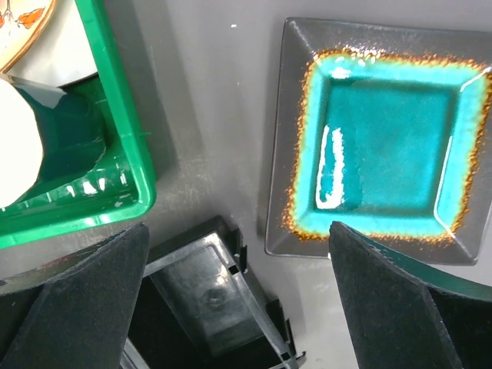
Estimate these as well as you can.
**Question:** How far is it from the fingertips to the square teal plate near column 384, row 138?
**Answer:** ~19.5 centimeters.

**Question:** How far is it from the fingertips to the black three-compartment tray near column 208, row 292?
**Answer:** ~19.8 centimeters.

**Question:** How far is it from the fingertips to the green bin near column 116, row 154?
**Answer:** ~19.3 centimeters.

